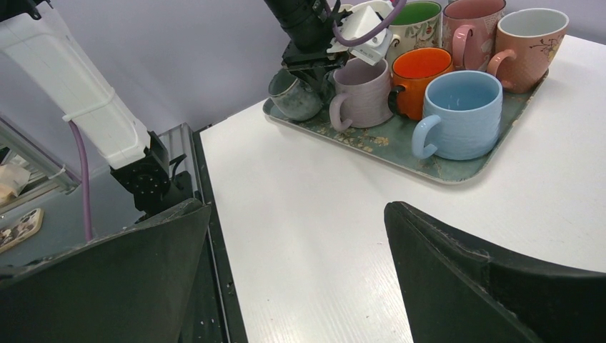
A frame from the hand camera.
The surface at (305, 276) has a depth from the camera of 388 mm.
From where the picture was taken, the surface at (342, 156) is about 512 mm away.
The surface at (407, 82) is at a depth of 459 mm.
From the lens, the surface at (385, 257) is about 373 mm away.
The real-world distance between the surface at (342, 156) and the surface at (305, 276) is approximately 211 mm.
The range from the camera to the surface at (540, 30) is 433 mm.
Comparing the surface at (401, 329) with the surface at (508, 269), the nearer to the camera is the surface at (508, 269).
